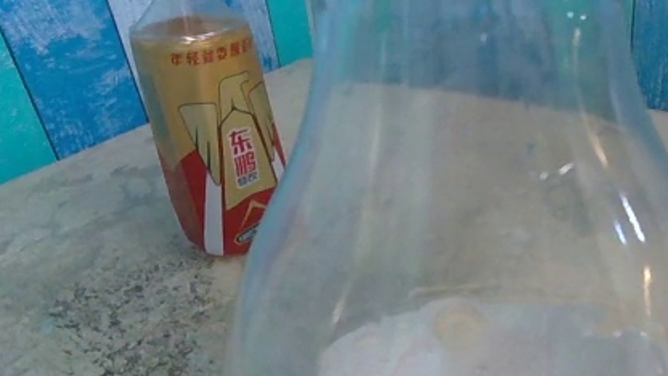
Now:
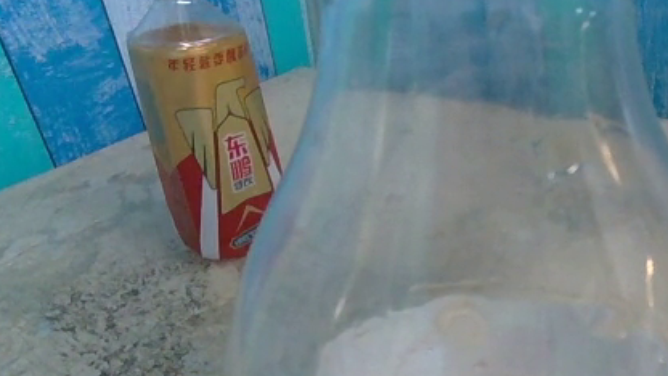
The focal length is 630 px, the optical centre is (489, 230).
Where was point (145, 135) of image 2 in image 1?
[148, 128]
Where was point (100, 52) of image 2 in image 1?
[102, 43]
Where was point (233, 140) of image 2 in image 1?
[237, 135]
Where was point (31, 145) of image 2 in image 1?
[33, 137]
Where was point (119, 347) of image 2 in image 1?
[123, 345]
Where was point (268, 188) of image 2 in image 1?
[273, 184]
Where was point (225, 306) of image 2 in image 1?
[230, 303]
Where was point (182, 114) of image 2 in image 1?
[185, 109]
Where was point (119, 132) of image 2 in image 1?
[122, 124]
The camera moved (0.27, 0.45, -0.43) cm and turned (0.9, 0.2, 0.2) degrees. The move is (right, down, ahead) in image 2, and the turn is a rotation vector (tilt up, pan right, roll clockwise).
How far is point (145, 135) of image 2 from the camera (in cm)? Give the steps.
Same point in image 1: (148, 128)
Lens distortion: small
With the camera's turn undone = (148, 128) rotated by (-0.9, -0.2, -0.2) degrees = (146, 139)
Shift in y = 139 − 135 = 4 px, too small to triangulate
Estimated depth ≈ 60.6 cm
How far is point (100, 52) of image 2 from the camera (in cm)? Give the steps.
Same point in image 1: (102, 43)
Lens distortion: small
With the camera's turn undone = (102, 43) rotated by (-0.9, -0.2, -0.2) degrees = (100, 55)
Shift in y = 55 − 52 = 3 px, too small to triangulate
Estimated depth ≈ 57.9 cm
